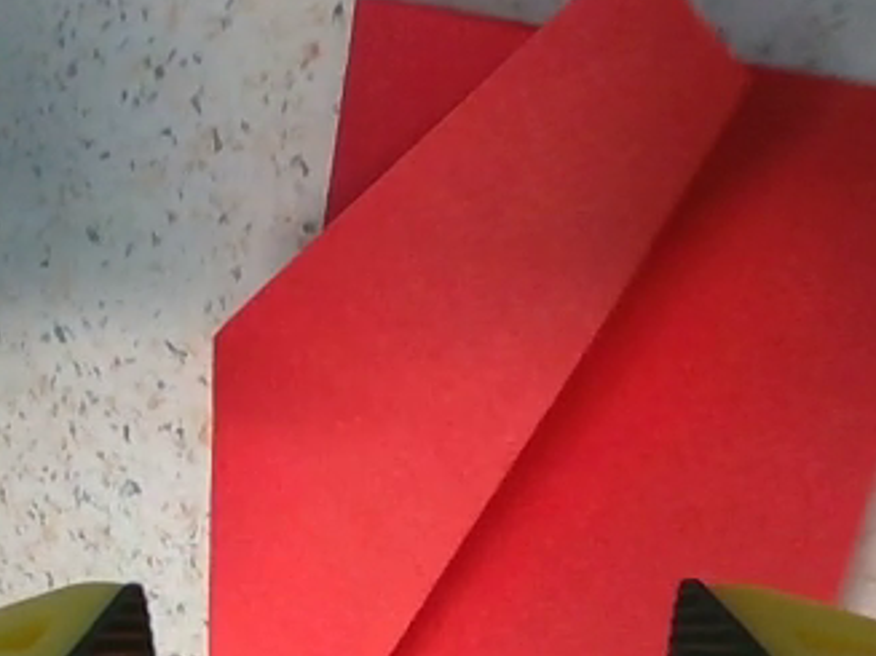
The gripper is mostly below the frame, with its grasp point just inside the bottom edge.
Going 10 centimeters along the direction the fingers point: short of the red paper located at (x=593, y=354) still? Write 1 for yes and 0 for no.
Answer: 0
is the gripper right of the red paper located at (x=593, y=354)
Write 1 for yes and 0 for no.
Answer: 0
